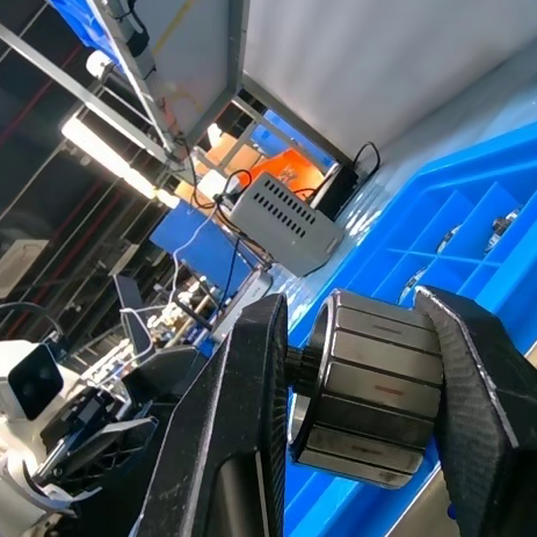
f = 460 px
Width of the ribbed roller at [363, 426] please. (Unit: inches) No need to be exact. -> 1 inch
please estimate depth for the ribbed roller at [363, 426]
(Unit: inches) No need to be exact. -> 3 inches
